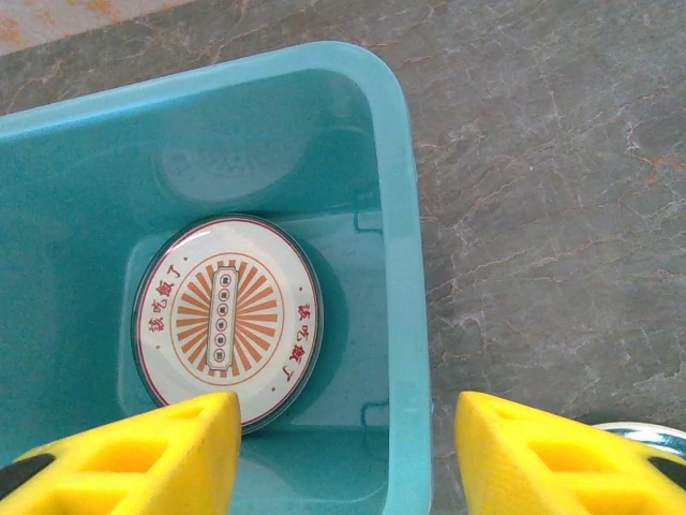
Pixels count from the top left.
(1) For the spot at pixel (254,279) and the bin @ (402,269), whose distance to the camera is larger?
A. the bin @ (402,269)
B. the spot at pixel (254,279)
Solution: B. the spot at pixel (254,279)
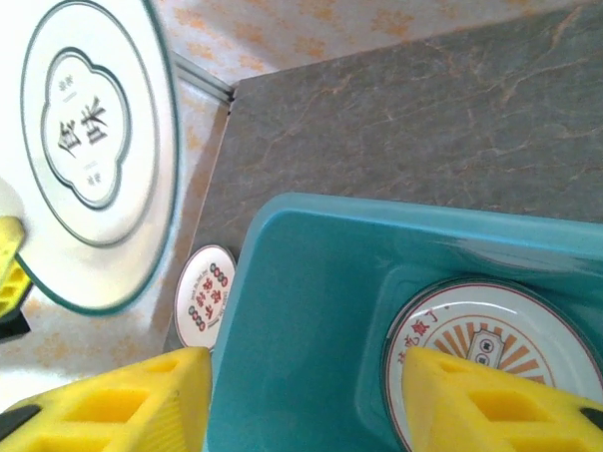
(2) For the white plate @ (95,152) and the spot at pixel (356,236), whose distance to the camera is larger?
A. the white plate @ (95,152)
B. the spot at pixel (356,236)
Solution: B. the spot at pixel (356,236)
